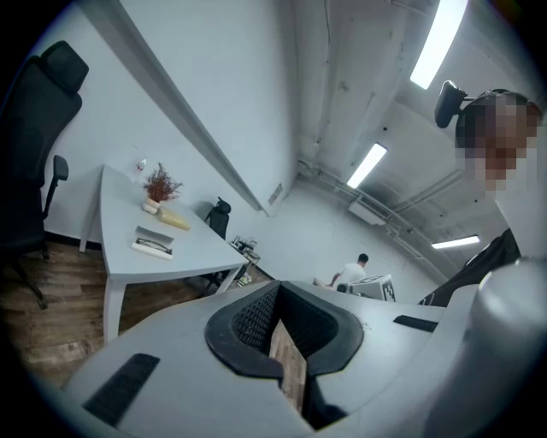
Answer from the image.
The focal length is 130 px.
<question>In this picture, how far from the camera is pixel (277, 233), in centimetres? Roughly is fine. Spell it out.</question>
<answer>Three hundred fifty-six centimetres.</answer>
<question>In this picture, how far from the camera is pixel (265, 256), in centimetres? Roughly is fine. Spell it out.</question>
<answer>Three hundred forty-two centimetres.</answer>
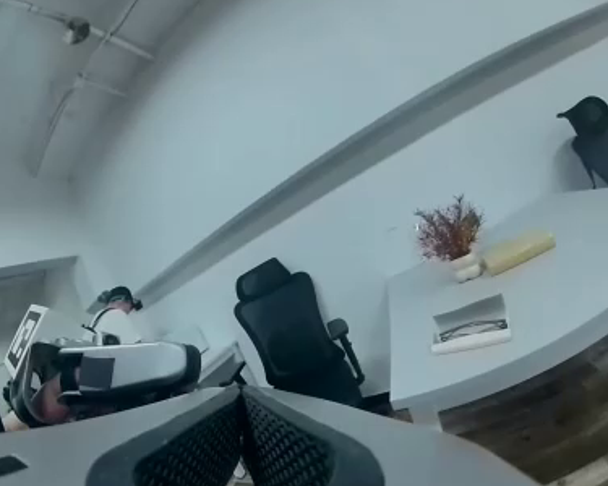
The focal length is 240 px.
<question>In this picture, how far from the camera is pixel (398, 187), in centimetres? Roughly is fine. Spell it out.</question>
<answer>One hundred thirty-one centimetres.</answer>
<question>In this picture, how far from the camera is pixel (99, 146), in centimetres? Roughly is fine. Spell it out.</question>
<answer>One hundred seventy-seven centimetres.</answer>
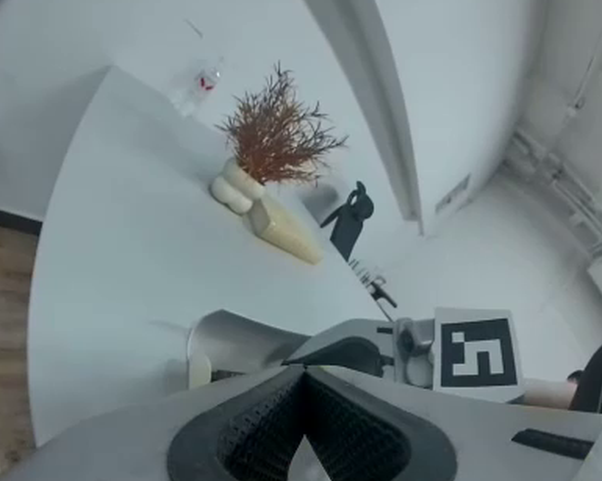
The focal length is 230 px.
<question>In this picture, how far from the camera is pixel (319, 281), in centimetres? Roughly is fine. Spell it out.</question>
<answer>Fifty-nine centimetres.</answer>
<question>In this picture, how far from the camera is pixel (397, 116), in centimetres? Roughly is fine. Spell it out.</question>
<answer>One hundred eighteen centimetres.</answer>
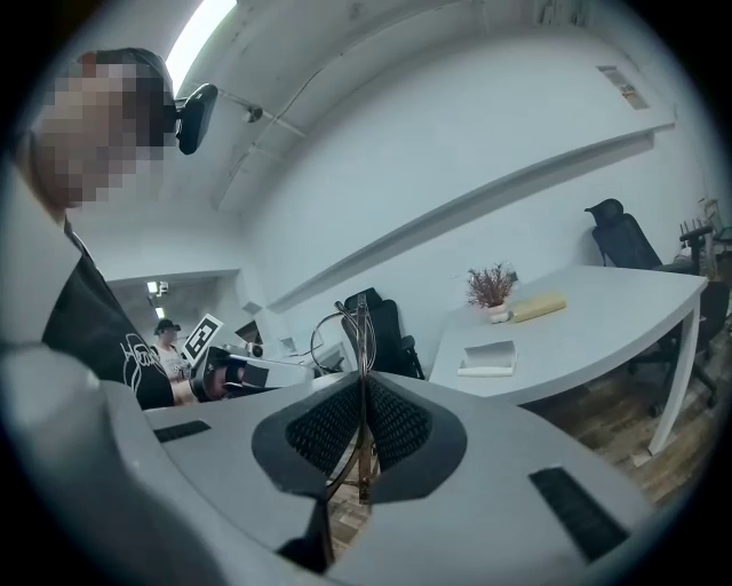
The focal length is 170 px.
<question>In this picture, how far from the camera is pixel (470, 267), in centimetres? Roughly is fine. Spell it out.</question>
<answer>One hundred fifteen centimetres.</answer>
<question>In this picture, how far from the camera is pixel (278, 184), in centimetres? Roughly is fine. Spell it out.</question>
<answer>One hundred eighty-four centimetres.</answer>
